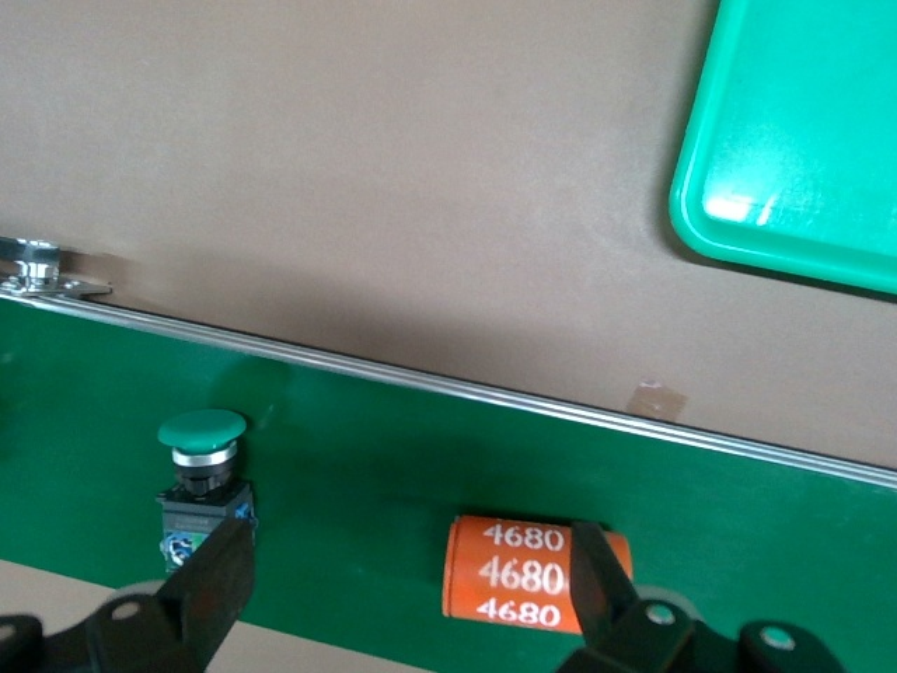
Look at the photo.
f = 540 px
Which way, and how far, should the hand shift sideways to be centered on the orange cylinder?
right by 4.4 cm
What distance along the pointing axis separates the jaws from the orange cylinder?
~6.9 cm
